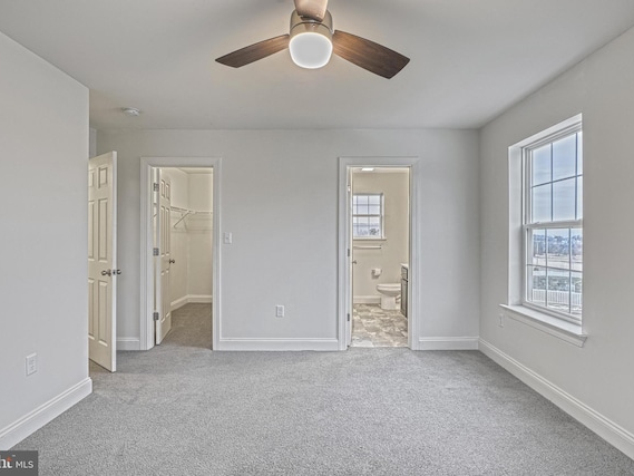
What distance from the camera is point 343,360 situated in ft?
11.7

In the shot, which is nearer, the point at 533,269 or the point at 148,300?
the point at 533,269

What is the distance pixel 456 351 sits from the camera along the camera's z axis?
3836 millimetres

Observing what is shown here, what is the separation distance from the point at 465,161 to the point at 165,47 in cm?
301

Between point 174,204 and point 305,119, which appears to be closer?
point 305,119

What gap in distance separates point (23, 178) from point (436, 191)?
344 cm

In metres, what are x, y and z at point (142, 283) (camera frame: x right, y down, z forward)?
(-1.81, 0.47, 3.85)

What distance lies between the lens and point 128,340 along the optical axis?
3864mm

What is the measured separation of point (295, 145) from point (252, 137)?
462mm

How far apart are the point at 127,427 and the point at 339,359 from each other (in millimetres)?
1903

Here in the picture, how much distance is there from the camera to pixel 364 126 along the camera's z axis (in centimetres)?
377

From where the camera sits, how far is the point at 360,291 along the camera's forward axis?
6499 mm

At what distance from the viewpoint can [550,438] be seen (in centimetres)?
217

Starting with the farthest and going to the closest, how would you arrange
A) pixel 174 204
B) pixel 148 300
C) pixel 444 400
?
pixel 174 204 → pixel 148 300 → pixel 444 400

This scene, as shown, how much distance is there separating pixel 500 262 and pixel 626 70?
6.03ft

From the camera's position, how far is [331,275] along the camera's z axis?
3910 millimetres

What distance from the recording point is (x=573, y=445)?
2105mm

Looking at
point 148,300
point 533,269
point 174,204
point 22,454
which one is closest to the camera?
point 22,454

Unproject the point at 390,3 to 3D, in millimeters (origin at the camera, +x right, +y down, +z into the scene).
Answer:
(352, -1119, 1776)

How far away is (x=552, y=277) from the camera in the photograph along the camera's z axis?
2.92m

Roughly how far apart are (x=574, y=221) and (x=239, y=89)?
2.63 m

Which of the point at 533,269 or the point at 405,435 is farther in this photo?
the point at 533,269

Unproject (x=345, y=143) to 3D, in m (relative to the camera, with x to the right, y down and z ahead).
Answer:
(0.30, -0.99, 3.88)
